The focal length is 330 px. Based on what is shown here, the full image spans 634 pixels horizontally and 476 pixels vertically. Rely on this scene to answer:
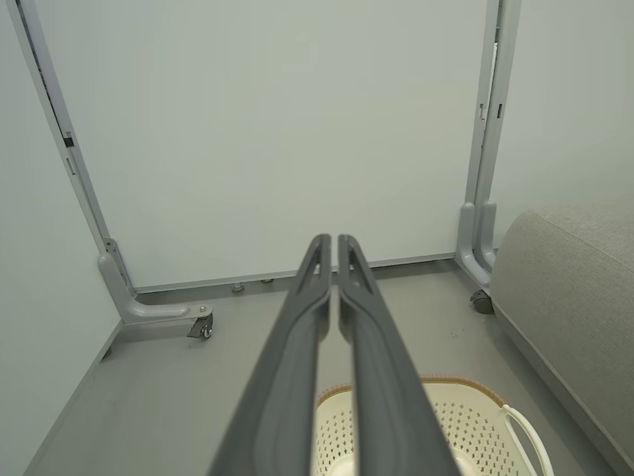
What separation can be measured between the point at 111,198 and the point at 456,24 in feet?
2.971

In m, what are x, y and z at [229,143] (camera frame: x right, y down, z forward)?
(-0.206, -0.223, 0.761)

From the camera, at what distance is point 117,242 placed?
841 millimetres

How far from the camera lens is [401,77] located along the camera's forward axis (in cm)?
73.4

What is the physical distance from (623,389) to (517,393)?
0.249m

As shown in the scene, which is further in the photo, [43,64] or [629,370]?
[43,64]

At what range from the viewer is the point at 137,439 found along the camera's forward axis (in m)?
0.611

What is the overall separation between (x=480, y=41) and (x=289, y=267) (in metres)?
0.737

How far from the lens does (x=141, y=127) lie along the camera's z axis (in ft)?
2.377

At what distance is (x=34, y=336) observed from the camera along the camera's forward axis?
1.729 feet

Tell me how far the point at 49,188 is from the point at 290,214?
0.501 metres

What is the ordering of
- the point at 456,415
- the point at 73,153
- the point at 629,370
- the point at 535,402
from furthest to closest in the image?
the point at 73,153 > the point at 535,402 > the point at 456,415 > the point at 629,370

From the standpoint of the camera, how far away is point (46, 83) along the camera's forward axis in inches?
25.99

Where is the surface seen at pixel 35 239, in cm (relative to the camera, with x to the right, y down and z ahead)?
(-47.9, 0.3, 54.6)

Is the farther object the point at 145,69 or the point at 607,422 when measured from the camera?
the point at 145,69

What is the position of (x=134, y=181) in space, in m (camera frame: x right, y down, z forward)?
(-0.438, -0.136, 0.776)

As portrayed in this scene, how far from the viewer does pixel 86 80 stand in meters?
0.670

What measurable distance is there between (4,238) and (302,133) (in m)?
0.584

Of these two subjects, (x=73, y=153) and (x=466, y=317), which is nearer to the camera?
(x=73, y=153)

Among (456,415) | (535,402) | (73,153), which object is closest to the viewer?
(456,415)

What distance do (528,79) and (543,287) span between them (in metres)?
0.540

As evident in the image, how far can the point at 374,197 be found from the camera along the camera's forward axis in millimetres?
861

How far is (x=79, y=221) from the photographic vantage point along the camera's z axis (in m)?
0.660
